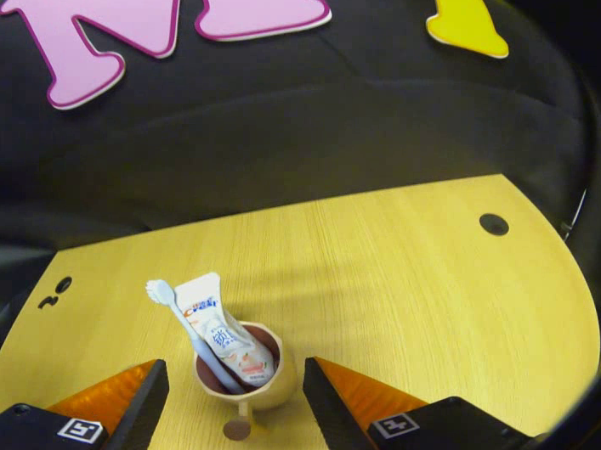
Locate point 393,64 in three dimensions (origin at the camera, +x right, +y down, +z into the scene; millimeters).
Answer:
(138, -232, 281)

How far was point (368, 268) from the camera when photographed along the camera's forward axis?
0.357 meters

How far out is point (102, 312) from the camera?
13.89 inches

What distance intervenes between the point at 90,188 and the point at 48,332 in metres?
0.338

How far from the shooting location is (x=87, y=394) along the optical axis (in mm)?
66

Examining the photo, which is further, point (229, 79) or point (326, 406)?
point (229, 79)

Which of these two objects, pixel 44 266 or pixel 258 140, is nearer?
pixel 258 140

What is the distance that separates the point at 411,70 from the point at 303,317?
38.9 cm

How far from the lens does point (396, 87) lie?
1.018ft

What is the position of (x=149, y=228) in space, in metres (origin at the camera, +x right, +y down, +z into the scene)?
(-0.303, 0.006, 0.491)

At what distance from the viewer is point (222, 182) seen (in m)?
0.411

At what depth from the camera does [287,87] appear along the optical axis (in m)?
0.297

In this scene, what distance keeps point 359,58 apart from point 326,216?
0.287m

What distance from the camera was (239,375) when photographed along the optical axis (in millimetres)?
182

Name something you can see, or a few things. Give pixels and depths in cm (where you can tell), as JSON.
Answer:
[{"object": "toothpaste", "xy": [221, 335], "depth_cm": 17.4}, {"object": "desk", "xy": [409, 300], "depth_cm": 30.5}, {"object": "cup", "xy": [253, 385]}]

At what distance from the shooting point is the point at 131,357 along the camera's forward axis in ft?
0.914

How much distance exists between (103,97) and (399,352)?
48.9cm

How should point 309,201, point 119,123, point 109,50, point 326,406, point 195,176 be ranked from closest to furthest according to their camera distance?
point 326,406 → point 109,50 → point 119,123 → point 195,176 → point 309,201
